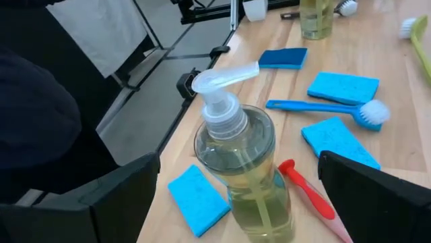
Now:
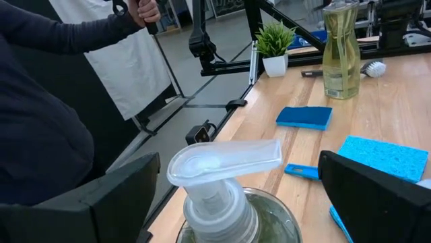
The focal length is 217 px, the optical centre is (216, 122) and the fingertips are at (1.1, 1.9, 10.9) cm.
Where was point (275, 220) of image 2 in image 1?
[259, 122]
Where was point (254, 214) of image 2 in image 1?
[245, 114]
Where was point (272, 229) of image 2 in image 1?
[257, 126]
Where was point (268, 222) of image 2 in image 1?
[254, 122]
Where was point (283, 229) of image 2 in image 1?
[264, 126]
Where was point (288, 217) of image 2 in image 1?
[268, 123]
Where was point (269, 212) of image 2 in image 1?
[254, 117]
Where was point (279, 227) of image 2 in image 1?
[261, 127]
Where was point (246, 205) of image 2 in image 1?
[239, 108]
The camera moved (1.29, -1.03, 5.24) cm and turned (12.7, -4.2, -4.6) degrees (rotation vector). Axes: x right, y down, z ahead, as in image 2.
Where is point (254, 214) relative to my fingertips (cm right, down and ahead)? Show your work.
In image 1: (245, 114)
Lens distortion: small
With the camera's turn undone = (245, 114) rotated by (-12.7, 4.2, 4.6) degrees = (261, 166)
Disparity in y = 166 - 214 = -48 px
Pixels from centre = 166 - 122 = 44 px
Depth = (focal length * move down - pixels from centre * move ahead) / disparity = (217 * (-1.03) - 44 * 5.24) / (-48) = (-223.51 - 230.56) / (-48) = -454.07 / (-48) = 9.5 cm
Right of the camera = (x - centre x) * depth / focal length = (254 - 216) * 9.5 / 217 = 1.7 cm
Down from the camera = (y - centre y) * depth / focal length = (214 - 122) * 9.5 / 217 = 4.0 cm
Offset = (right, down, depth) - fingertips = (1.7, 4.0, 9.5) - (1.1, 1.9, 10.9) = (0.6, 2.1, -1.4) cm
Between the fingers? maybe
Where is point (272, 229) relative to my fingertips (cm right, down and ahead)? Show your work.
In image 1: (257, 126)
Lens distortion: small
With the camera's turn undone = (257, 126) rotated by (-12.7, 4.2, 4.6) degrees = (273, 180)
Disparity in y = 180 - 229 = -49 px
Pixels from centre = 180 - 122 = 58 px
Depth = (focal length * move down - pixels from centre * move ahead) / disparity = (217 * (-1.03) - 58 * 5.24) / (-49) = (-223.51 - 303.92) / (-49) = -527.43 / (-49) = 10.8 cm
Right of the camera = (x - centre x) * depth / focal length = (272 - 216) * 10.8 / 217 = 2.8 cm
Down from the camera = (y - centre y) * depth / focal length = (229 - 122) * 10.8 / 217 = 5.3 cm
Offset = (right, down, depth) - fingertips = (2.8, 5.3, 10.8) - (1.1, 1.9, 10.9) = (1.7, 3.4, -0.1) cm
Between the fingers? no
